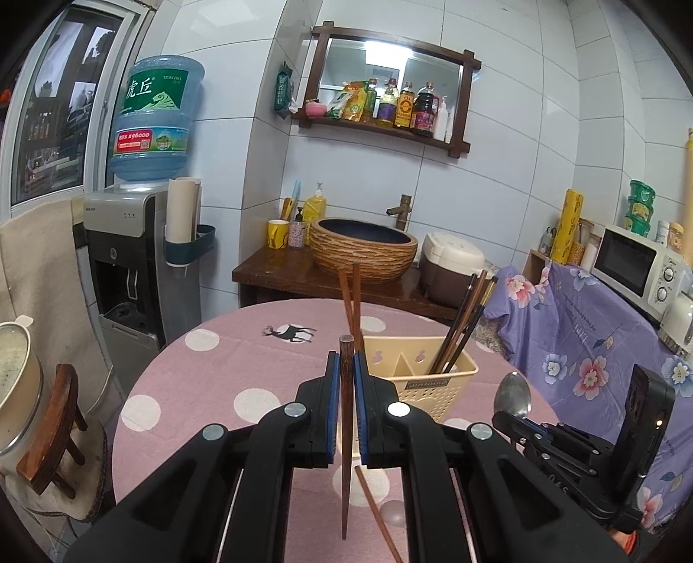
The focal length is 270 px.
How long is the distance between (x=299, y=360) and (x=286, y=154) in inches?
37.67

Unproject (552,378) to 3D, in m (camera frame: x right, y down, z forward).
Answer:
(0.801, 0.341, 0.763)

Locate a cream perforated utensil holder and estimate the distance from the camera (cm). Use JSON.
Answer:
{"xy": [427, 381], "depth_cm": 25.3}

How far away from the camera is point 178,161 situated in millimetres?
607

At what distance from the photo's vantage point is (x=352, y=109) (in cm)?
88.9

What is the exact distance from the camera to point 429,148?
101.2cm

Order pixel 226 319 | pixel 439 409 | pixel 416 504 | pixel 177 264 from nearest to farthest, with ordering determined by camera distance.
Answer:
1. pixel 416 504
2. pixel 439 409
3. pixel 226 319
4. pixel 177 264

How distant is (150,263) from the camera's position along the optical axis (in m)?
0.565

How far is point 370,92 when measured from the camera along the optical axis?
85.8 cm

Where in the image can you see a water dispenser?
(130, 243)

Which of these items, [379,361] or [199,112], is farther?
[199,112]

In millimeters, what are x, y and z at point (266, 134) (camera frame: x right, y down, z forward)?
(-281, -547, 779)

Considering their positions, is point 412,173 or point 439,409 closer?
point 439,409

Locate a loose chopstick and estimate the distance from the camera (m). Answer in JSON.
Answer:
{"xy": [377, 516], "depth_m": 0.222}

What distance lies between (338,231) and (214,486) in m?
1.038

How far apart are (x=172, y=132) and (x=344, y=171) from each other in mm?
737

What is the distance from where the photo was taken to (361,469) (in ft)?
0.939

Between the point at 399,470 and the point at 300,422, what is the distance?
304 mm

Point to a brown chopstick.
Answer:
[345, 433]

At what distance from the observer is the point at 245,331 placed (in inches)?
20.21

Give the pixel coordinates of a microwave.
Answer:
[637, 264]

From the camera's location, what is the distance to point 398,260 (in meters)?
0.819

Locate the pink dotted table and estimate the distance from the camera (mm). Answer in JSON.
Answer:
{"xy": [225, 373], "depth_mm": 398}
